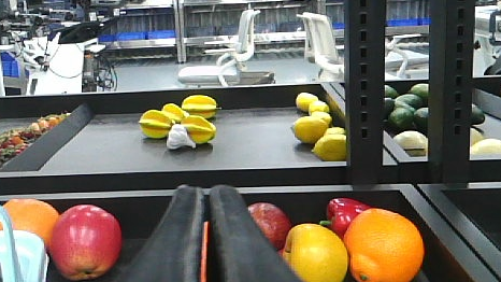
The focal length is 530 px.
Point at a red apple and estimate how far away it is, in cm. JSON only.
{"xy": [86, 233], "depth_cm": 69.7}
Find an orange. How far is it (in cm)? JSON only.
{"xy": [385, 247], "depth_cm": 64.0}
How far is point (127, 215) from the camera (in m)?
0.83
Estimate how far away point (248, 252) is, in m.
0.09
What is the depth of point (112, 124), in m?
1.54
